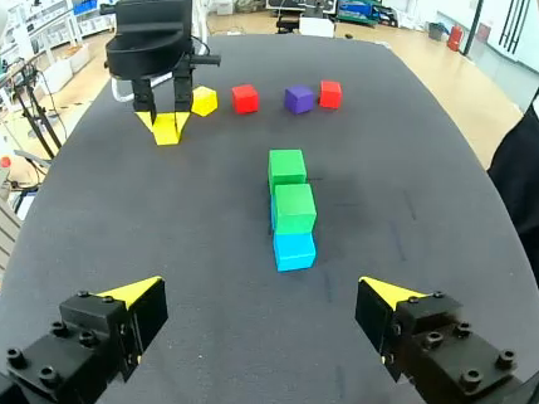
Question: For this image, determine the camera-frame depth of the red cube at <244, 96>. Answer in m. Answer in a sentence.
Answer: Looking through the camera, the red cube at <244, 96> is about 0.357 meters away.

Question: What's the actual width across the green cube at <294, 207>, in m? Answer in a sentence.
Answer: Width-wise, the green cube at <294, 207> comes in at 0.031 meters.

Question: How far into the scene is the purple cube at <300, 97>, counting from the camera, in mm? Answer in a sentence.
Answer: The camera sees the purple cube at <300, 97> at a depth of 356 millimeters.

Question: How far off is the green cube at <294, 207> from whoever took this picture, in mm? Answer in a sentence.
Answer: Relative to the camera, the green cube at <294, 207> sits at a depth of 203 millimeters.

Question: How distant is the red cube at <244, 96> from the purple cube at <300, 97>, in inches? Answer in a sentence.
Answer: As the crow flies, the purple cube at <300, 97> to the red cube at <244, 96> is 3.1 inches.

